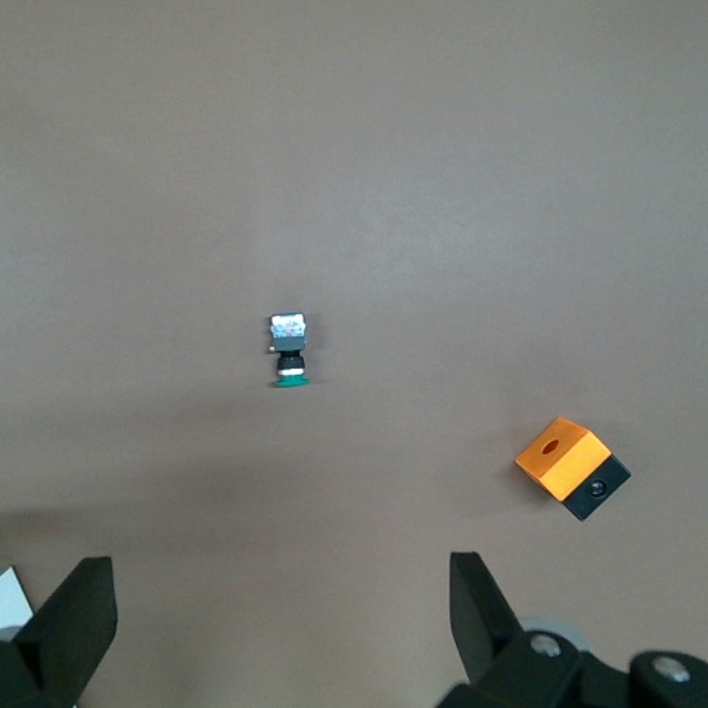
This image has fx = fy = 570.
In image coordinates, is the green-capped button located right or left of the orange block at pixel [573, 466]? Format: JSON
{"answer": "left"}
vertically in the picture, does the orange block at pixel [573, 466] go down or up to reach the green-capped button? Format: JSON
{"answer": "up"}
